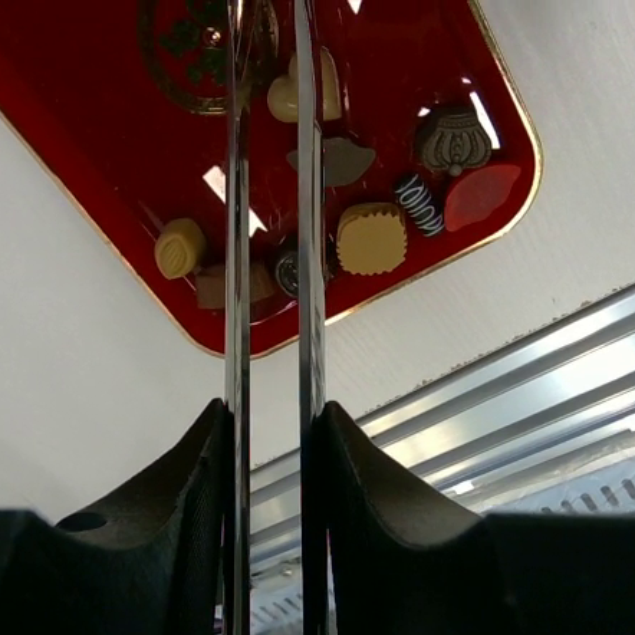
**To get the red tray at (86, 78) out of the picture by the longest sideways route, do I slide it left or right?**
right

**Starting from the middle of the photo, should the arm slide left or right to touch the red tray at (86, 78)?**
left

